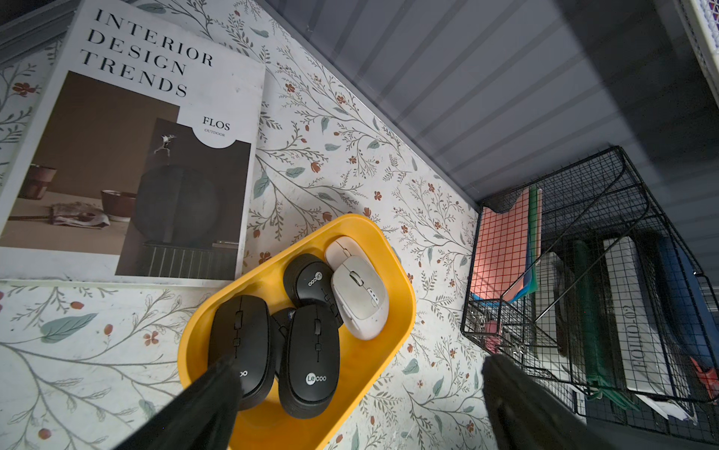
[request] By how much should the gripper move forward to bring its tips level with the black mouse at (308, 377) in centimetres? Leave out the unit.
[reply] 9.0
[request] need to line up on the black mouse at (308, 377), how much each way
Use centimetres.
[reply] 4.8 to the left, 14.1 down
